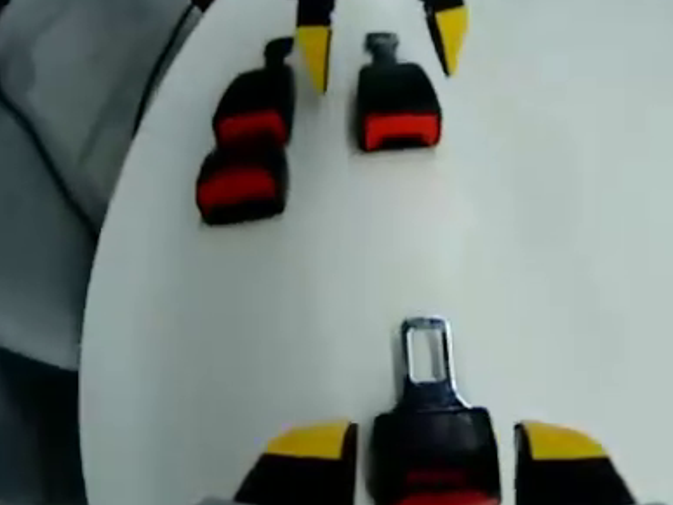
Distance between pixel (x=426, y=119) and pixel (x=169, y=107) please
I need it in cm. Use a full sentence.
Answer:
The actual distance between pixel (x=426, y=119) and pixel (x=169, y=107) is close to 22.5 centimeters.
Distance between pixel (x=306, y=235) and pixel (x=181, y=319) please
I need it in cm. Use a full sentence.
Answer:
The actual distance between pixel (x=306, y=235) and pixel (x=181, y=319) is close to 8.3 centimeters.
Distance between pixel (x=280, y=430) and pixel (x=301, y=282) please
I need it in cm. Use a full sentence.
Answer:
The actual distance between pixel (x=280, y=430) and pixel (x=301, y=282) is close to 7.4 centimeters.
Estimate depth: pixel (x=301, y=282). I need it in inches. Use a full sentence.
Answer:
Pixel (x=301, y=282) sits 7.4 inches from the camera.
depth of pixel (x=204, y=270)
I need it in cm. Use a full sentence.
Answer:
The distance from the camera to pixel (x=204, y=270) is 19.9 centimeters.
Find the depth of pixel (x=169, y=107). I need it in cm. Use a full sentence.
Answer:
The camera sees pixel (x=169, y=107) at a depth of 28.4 centimeters.
